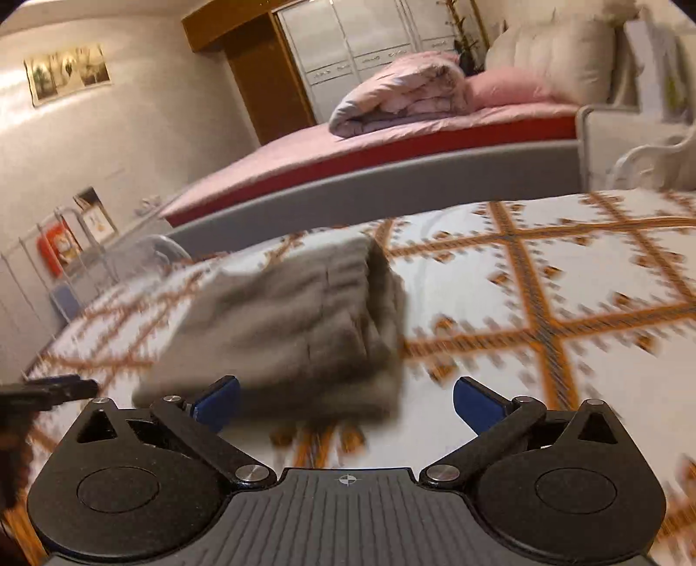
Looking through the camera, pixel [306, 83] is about 309.7 centimeters away.
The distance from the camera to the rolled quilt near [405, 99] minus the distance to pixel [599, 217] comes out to 66.1 centimeters.
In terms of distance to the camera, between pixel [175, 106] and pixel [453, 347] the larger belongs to pixel [175, 106].
